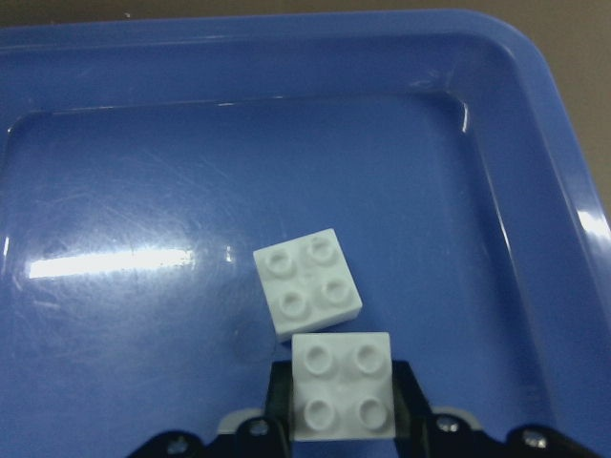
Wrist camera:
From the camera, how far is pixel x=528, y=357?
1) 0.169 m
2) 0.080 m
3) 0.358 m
1) 0.169 m
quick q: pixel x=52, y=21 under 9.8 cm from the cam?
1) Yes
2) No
2) No
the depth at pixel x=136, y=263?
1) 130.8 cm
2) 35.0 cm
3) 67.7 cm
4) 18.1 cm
4) 18.1 cm
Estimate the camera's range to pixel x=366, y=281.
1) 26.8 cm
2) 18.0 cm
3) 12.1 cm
2) 18.0 cm
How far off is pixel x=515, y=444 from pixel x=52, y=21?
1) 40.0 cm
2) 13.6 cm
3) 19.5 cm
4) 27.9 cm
4) 27.9 cm
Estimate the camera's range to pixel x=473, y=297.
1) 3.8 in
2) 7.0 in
2) 7.0 in
